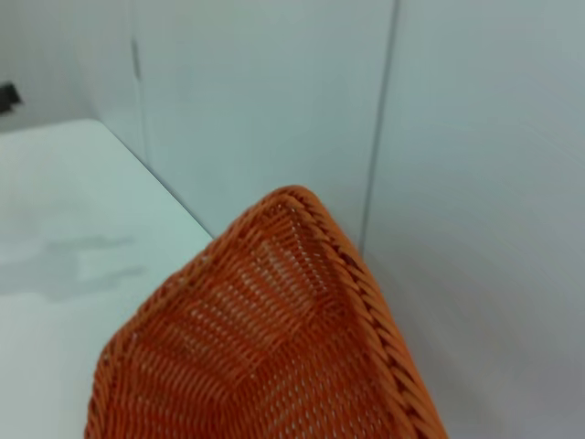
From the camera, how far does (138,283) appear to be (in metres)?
0.55

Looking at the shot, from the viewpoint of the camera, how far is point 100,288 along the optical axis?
53.8cm

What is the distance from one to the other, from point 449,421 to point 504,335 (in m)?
0.10

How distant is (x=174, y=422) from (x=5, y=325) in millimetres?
193

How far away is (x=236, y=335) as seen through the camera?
44.2cm

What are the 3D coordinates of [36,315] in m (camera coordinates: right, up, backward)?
(-0.236, -0.085, -0.502)

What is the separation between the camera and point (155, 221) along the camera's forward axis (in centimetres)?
63.9

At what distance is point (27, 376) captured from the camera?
17.47 inches

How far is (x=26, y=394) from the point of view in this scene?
0.43m

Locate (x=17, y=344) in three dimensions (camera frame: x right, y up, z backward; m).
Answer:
(-0.237, -0.104, -0.472)

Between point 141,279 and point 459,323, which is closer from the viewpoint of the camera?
point 459,323

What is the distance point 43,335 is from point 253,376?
190mm

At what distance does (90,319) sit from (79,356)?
1.74 inches

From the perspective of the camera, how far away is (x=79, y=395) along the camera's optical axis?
1.421ft

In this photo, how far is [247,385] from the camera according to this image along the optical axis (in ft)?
1.44

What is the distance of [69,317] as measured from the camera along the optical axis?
0.50 m

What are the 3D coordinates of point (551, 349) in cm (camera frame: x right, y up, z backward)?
(13.3, -6.8, -29.4)

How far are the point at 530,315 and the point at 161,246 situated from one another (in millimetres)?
407

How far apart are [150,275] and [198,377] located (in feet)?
0.51
